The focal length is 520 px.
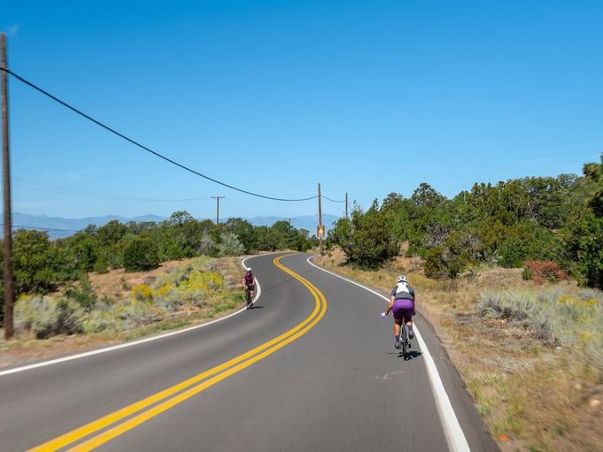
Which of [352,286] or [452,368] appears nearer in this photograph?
[452,368]

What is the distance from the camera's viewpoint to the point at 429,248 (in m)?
55.9

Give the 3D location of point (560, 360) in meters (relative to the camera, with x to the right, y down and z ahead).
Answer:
(4.51, 2.39, 9.94)

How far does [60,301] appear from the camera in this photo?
1758cm

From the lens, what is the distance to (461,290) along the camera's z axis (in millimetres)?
28689

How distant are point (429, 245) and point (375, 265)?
680 cm

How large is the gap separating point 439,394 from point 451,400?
0.30 m

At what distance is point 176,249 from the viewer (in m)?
64.3

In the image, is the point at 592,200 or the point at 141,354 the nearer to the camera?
the point at 141,354

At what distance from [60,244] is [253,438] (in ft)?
221

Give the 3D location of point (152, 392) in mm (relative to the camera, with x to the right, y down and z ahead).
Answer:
(-2103, 2350, 7073)

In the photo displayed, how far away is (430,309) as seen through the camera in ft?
71.1

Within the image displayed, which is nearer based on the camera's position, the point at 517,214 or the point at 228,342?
the point at 228,342

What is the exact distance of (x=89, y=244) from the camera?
5931cm

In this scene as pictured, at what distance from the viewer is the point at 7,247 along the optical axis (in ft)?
40.0

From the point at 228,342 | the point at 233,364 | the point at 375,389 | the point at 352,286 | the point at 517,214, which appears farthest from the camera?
the point at 517,214

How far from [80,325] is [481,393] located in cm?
1193

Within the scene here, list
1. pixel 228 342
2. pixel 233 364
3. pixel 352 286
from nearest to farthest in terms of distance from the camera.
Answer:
pixel 233 364
pixel 228 342
pixel 352 286

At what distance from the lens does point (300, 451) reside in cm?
517

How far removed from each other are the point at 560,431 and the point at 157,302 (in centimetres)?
2158

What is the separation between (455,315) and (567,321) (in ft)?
17.9

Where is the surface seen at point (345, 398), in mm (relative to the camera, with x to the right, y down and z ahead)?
(594, 2438, 7473)

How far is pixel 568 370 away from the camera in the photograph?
29.1 feet
